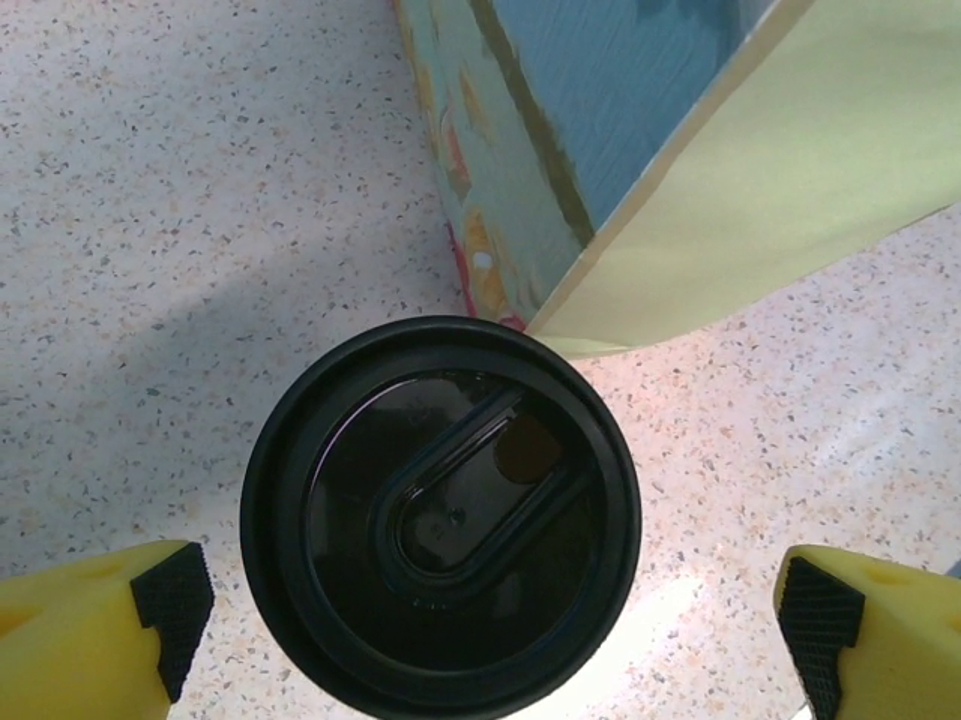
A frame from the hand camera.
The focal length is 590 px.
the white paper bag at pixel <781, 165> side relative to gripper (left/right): right
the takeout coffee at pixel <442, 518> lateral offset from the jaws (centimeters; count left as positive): 1
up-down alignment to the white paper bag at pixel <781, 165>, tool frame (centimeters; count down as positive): -6
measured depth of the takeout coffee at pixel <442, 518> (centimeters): 12
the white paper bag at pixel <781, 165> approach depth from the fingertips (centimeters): 3
